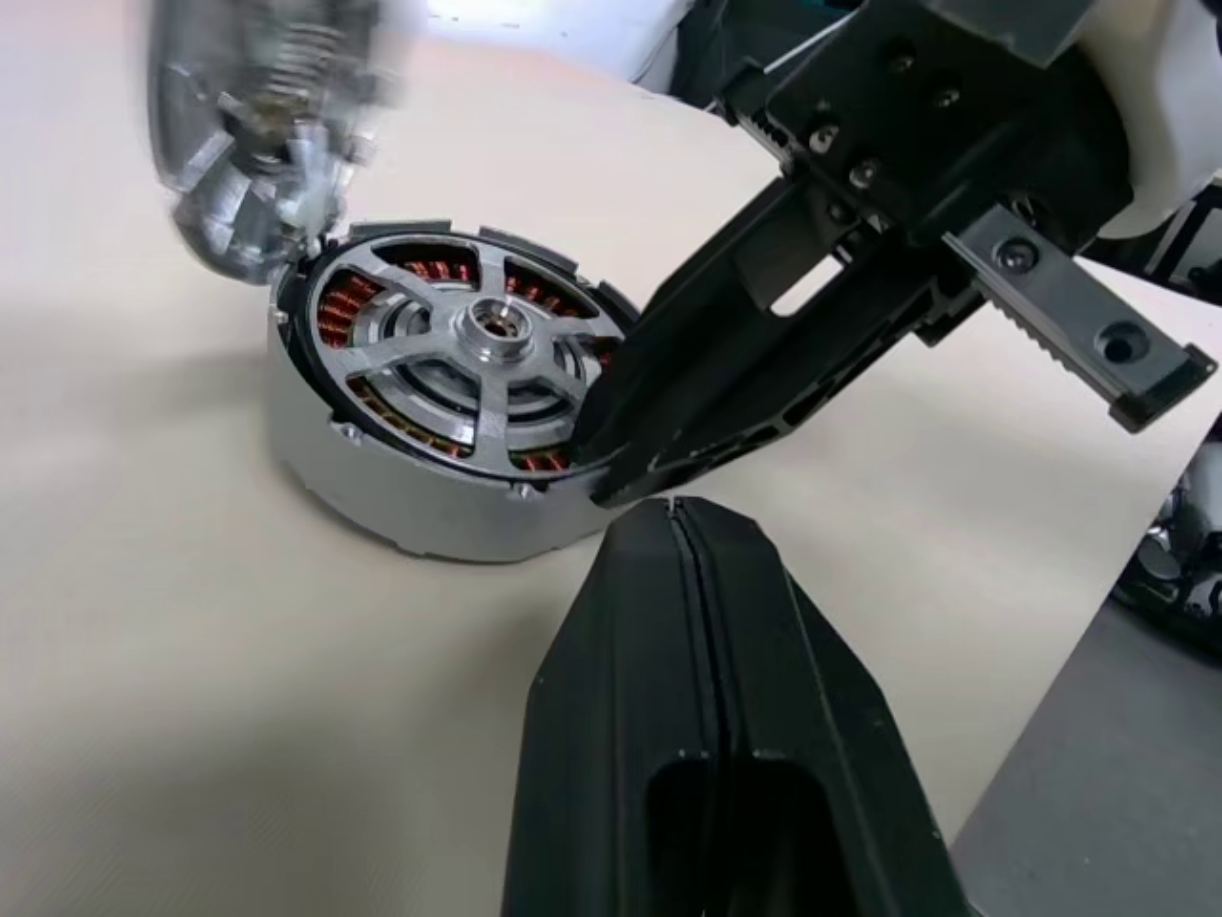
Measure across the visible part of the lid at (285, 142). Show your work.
True span: about 3.8 cm
Edges: (151, 142), (363, 142)
Span in the image = 363 - 151 = 212 px
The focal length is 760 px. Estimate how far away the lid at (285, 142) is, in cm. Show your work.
Depth = focal length * true span / span in the image = 760 * 3.8 / 212 = 13.6 cm
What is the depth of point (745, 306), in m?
0.145
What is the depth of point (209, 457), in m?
0.160
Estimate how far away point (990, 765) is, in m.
0.140
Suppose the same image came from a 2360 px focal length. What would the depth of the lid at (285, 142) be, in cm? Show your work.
Depth = focal length * true span / span in the image = 2360 * 3.8 / 212 = 42.3 cm
